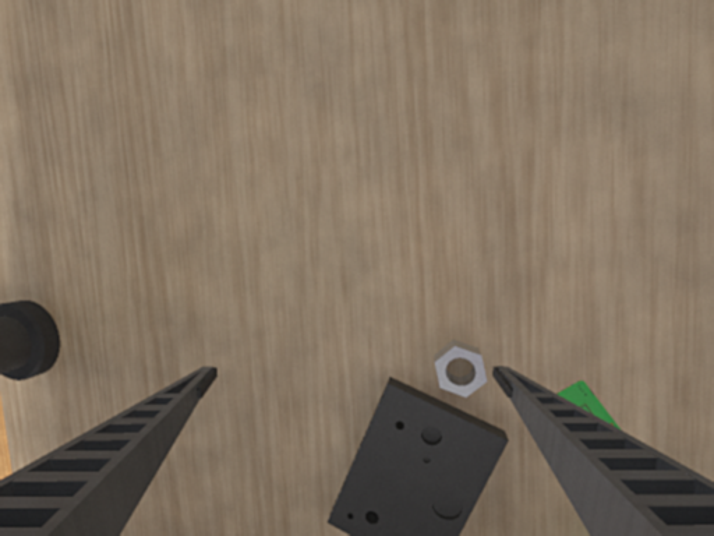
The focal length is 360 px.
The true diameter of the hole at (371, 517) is 0.5 in.
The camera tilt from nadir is 13 degrees.
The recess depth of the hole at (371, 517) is 0.4 in.
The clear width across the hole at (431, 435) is 0.7 in.
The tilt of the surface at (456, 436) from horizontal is 0 degrees.
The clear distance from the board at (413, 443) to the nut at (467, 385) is 0.7 in.
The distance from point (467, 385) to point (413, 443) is 2.9 in.
